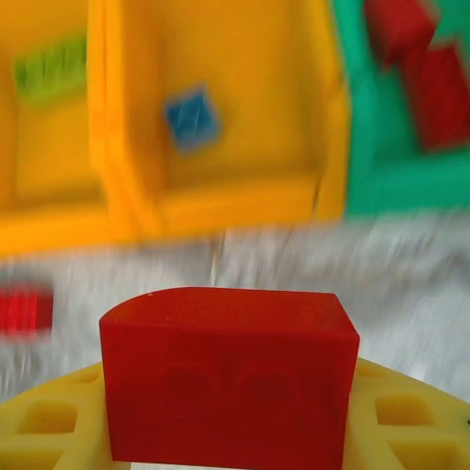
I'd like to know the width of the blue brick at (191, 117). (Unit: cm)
3.2 cm.
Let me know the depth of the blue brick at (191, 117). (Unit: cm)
25.4 cm.
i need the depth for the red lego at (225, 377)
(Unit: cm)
6.5 cm.
